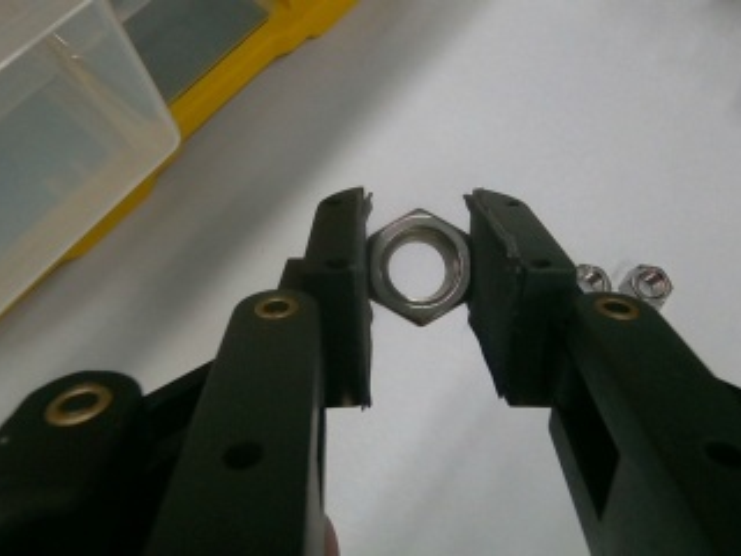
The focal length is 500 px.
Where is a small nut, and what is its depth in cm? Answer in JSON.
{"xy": [647, 283], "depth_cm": 25.8}
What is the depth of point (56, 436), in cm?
5.8
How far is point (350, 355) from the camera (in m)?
0.09
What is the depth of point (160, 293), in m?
0.26
